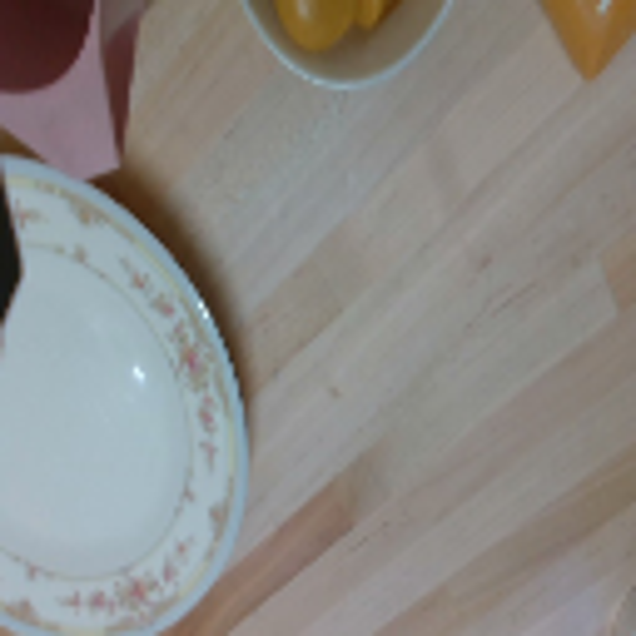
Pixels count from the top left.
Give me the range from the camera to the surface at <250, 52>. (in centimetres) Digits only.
32.1
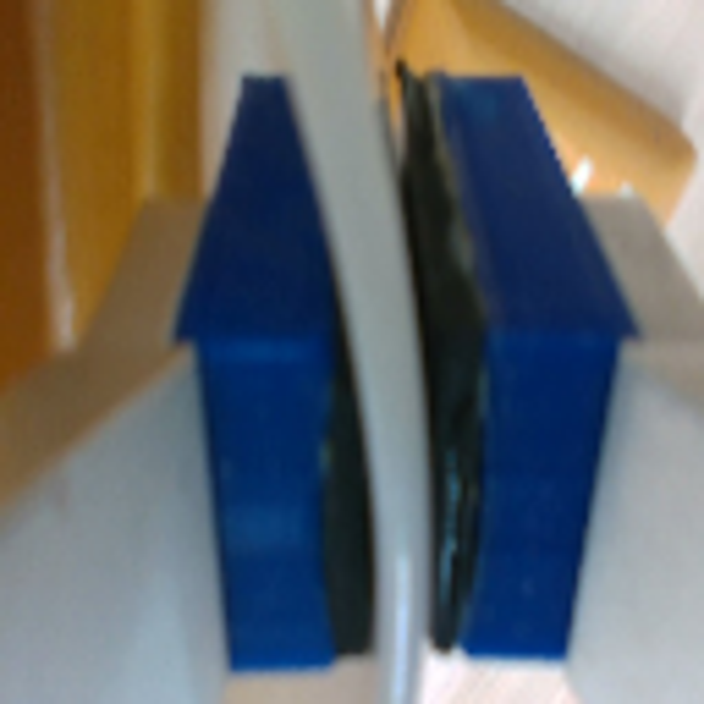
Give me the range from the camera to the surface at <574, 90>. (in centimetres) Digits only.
20.6
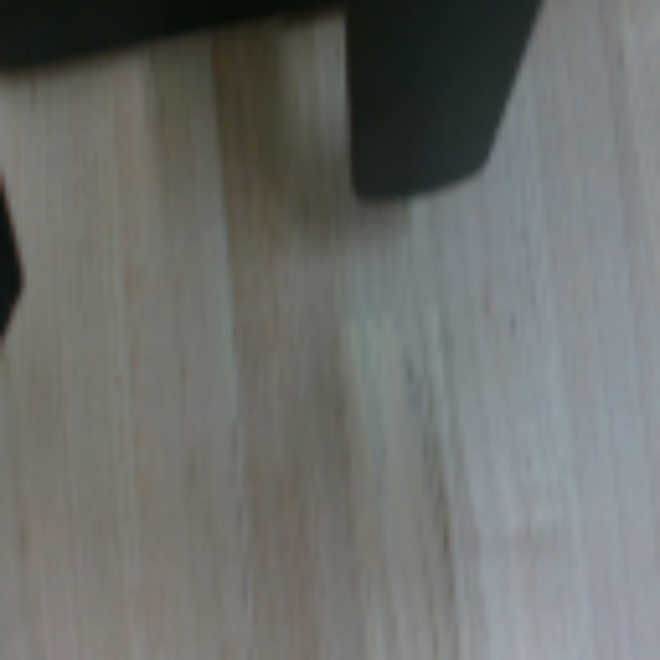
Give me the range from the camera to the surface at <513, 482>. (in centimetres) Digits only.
25.4
